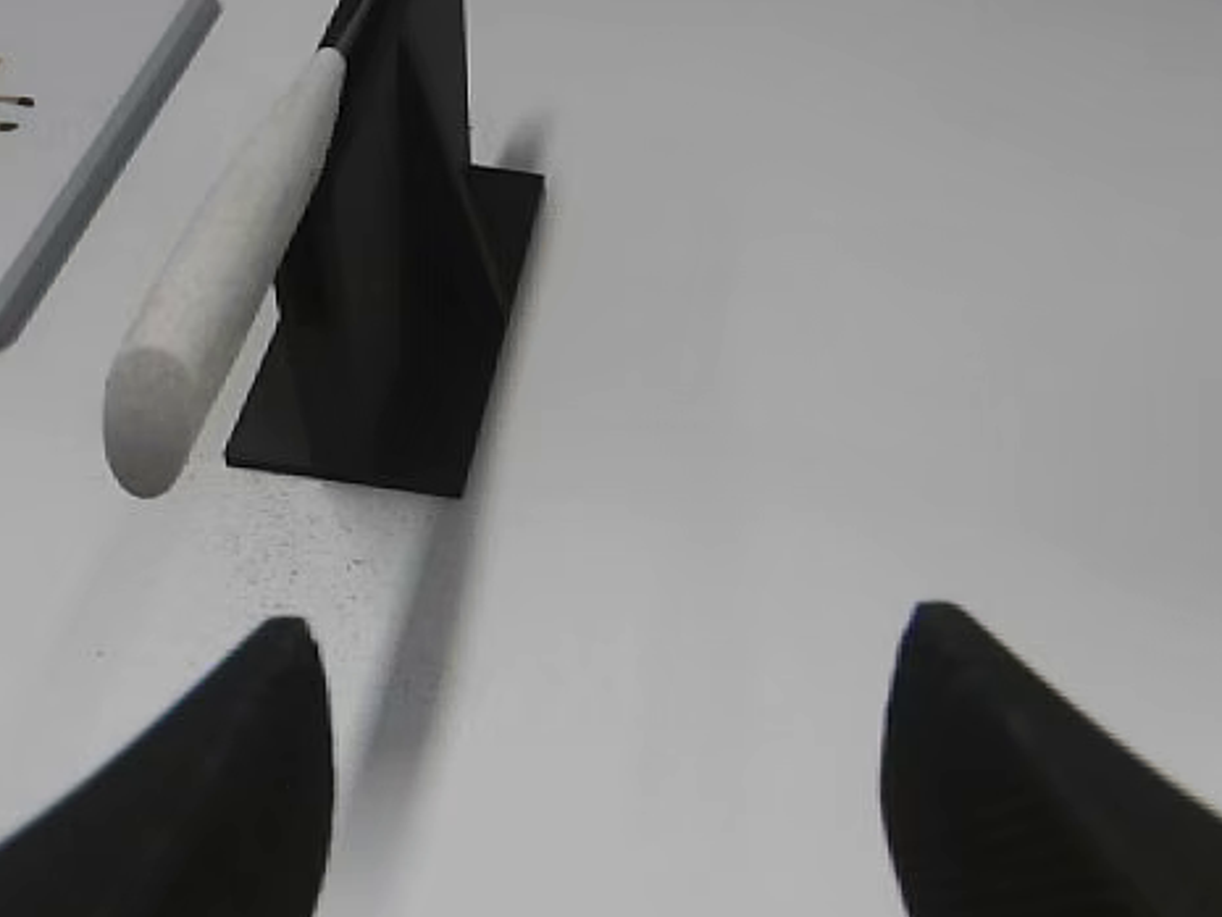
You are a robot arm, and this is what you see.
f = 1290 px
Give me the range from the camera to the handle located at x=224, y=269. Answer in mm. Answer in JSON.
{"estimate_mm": 273}
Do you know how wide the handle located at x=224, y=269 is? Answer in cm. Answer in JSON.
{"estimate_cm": 2.0}
